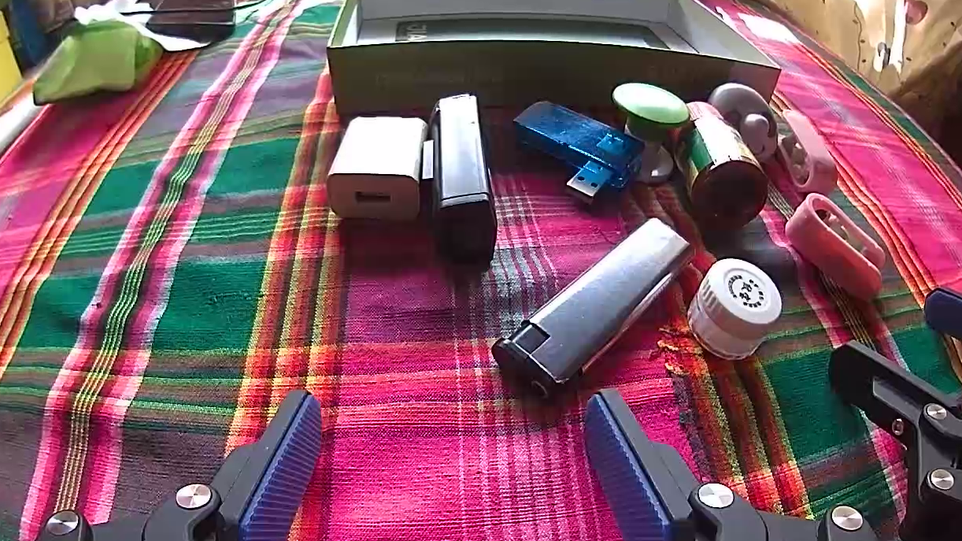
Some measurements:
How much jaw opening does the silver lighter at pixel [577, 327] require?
21 mm
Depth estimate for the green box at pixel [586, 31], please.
299 mm
